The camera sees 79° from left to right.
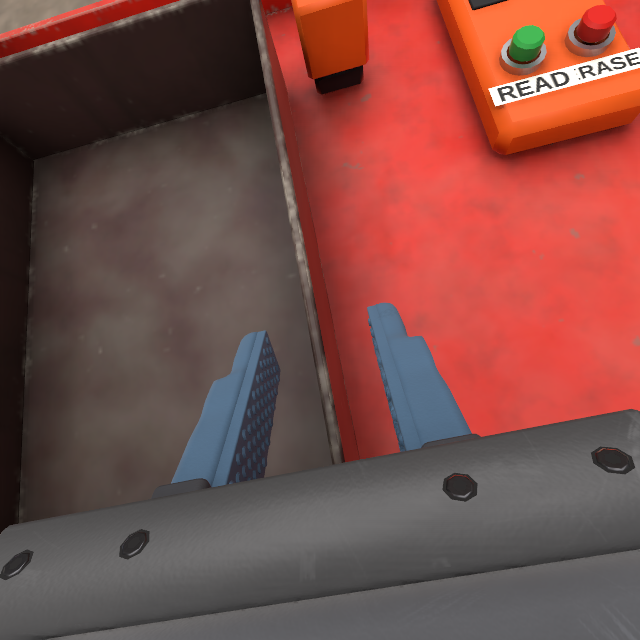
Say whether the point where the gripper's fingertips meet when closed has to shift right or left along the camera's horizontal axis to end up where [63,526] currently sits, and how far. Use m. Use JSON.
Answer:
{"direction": "left", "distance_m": 0.045}

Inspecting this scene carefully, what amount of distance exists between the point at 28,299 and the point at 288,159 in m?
0.228

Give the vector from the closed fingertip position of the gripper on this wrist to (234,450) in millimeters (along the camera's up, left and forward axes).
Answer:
(-24, 21, -59)

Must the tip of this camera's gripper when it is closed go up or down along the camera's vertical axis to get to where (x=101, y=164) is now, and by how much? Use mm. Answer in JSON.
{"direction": "up", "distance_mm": 131}

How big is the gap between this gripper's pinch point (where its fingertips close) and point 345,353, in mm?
90

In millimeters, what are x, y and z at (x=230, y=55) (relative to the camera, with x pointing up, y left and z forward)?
(180, 61, 264)

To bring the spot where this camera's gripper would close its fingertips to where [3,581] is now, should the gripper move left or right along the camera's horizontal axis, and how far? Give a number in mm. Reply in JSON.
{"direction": "left", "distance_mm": 50}

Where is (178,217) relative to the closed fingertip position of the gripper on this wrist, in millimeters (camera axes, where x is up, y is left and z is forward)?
(82, 104, 128)

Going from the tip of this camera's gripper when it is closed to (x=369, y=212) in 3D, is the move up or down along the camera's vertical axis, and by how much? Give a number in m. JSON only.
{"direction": "up", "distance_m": 0.081}

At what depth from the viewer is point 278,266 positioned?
0.258 metres

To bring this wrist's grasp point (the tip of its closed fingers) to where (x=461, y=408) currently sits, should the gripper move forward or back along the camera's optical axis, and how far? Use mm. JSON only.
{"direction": "forward", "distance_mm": 69}

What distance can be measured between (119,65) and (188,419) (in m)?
0.237

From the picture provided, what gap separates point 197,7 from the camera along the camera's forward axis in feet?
0.763

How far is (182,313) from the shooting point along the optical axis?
0.260m

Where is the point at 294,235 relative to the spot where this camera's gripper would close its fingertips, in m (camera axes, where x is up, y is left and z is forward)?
(0.046, 0.012, 0.025)

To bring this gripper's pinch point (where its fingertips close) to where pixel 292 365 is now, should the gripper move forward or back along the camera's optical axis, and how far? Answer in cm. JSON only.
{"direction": "forward", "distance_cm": 8.6}

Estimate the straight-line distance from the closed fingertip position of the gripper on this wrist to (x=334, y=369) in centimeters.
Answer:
3.9

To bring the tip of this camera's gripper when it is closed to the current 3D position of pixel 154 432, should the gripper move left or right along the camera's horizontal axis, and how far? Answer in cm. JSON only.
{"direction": "left", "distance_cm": 10.4}

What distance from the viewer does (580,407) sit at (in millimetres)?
211

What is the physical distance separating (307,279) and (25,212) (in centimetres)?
26.2
